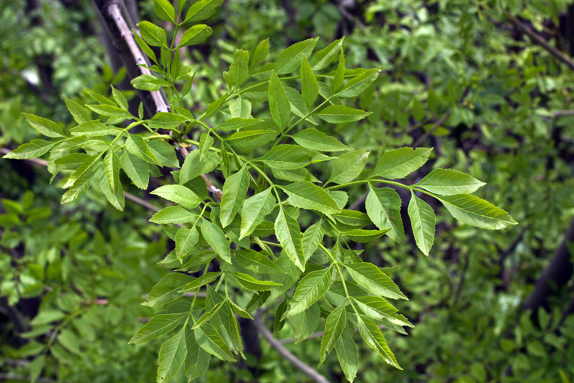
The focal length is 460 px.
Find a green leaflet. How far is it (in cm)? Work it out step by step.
Pixel: (476, 212)
Endpoints: (437, 197), (515, 224)
Size in the image = sqrt((515 - 437)**2 + (224 - 197)**2) = 83 px
True size ~ 6.0 cm
Depth = focal length * true size / size in the image = 460 * 6.0 / 83 = 33.3 cm
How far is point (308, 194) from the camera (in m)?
0.32
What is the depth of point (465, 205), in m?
0.34
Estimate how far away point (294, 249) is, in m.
0.31
